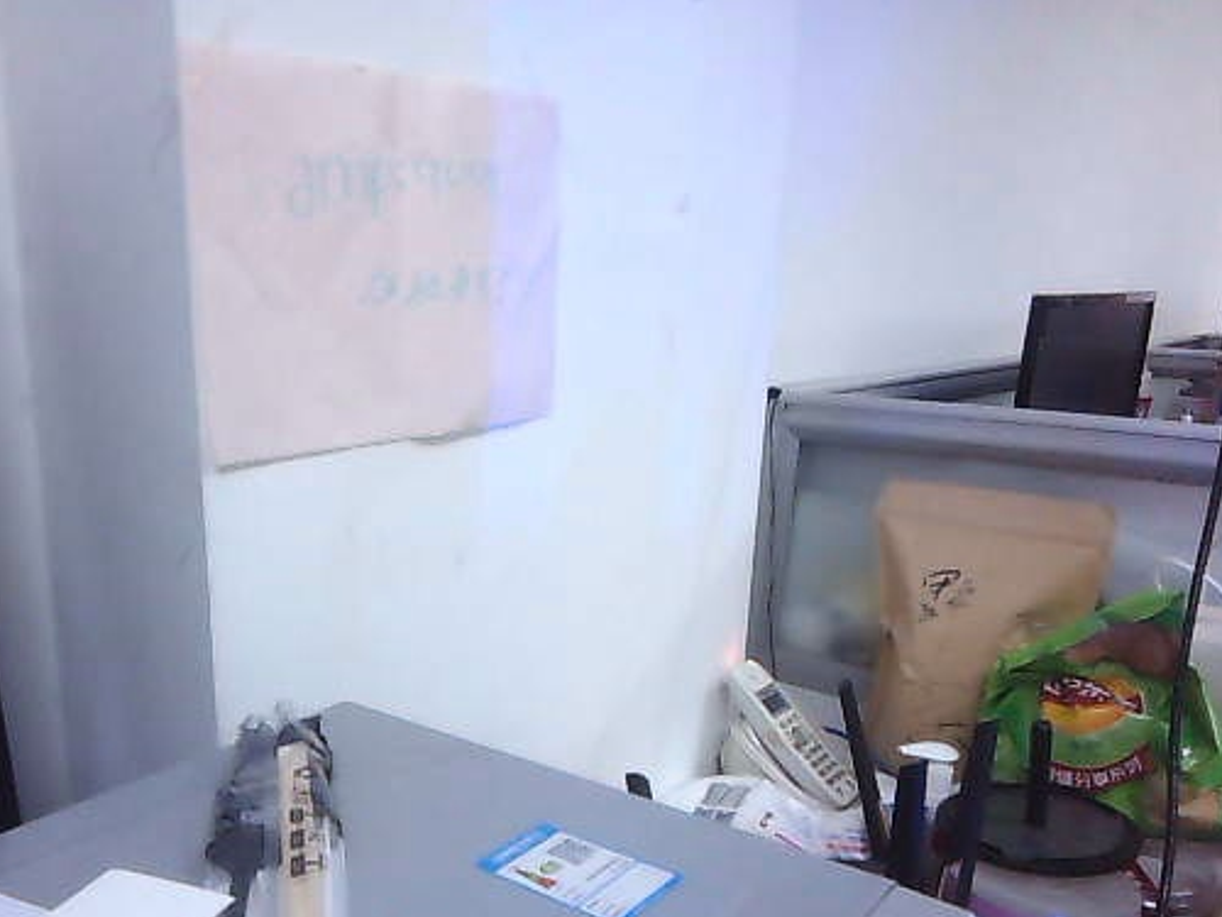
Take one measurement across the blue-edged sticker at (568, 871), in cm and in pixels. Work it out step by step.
Real span ~ 6.2 cm
Edge pixels: (505, 848), (652, 902)
Span in the image = sqrt((652 - 505)**2 + (902 - 848)**2) = 157 px
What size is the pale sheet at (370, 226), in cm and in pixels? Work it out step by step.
Real span ~ 21.0 cm
Edge pixels: (370, 67), (370, 443)
Span in the image = 443 - 67 = 376 px
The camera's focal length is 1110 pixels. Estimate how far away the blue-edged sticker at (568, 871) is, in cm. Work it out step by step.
Distance from the camera = focal length * real span / span in the image = 1110 * 6.2 / 157 = 43.8 cm
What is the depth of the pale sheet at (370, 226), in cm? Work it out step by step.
Distance from the camera = focal length * real span / span in the image = 1110 * 21.0 / 376 = 62.0 cm
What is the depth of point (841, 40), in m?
1.267
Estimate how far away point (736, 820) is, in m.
0.958
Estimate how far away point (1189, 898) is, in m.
0.805
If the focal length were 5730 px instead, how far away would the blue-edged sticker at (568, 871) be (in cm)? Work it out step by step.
Distance from the camera = focal length * real span / span in the image = 5730 * 6.2 / 157 = 226.3 cm
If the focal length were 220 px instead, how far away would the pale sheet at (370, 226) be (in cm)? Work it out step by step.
Distance from the camera = focal length * real span / span in the image = 220 * 21.0 / 376 = 12.3 cm
